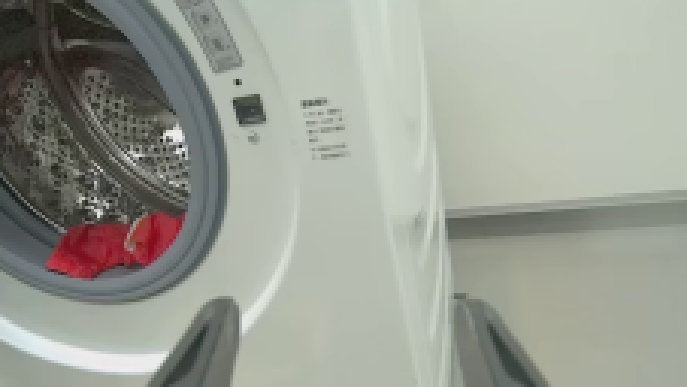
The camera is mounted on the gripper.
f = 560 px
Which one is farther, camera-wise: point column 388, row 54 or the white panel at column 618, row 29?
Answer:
The white panel at column 618, row 29.
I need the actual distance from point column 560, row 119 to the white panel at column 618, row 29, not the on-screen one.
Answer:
13.5 centimeters.
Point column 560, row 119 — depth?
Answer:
83.6 centimeters.
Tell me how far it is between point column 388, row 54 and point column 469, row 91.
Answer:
44.5 centimeters.
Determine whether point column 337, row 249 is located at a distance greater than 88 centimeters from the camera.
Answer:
No.
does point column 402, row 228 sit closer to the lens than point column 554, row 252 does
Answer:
Yes.
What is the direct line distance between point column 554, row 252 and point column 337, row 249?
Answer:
60.1 centimeters.
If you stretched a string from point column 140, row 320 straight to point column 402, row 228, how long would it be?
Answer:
25.1 centimeters.
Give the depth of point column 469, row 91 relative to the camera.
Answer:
83.4 centimeters.
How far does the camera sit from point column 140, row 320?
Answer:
47.7 centimeters.
